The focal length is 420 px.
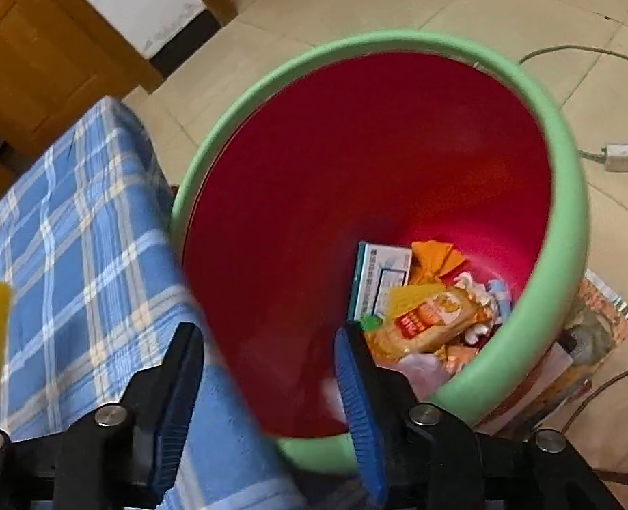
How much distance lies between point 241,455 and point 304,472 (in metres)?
0.025

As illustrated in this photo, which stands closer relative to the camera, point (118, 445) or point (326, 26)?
point (118, 445)

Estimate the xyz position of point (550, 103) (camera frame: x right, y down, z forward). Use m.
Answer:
(0.101, -0.061, 0.150)

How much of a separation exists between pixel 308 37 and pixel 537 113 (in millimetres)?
1317

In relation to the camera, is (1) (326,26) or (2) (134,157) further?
(1) (326,26)

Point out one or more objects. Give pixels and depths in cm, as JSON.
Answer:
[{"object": "checked cloth", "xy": [91, 237], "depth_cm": 25.5}]

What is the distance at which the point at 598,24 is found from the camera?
75.6 centimetres

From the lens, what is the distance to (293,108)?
280 millimetres

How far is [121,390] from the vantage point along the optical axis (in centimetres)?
17.8

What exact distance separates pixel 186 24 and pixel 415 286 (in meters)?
1.694

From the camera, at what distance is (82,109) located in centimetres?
177.9

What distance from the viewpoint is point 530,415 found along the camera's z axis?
0.323 m

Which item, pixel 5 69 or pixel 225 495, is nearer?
pixel 225 495

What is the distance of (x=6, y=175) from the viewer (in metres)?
1.637

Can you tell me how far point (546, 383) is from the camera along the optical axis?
32.1 centimetres

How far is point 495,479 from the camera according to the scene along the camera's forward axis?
0.070 metres

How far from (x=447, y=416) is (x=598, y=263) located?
66.7 cm

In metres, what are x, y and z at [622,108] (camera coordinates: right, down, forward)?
(0.638, -0.278, 0.653)
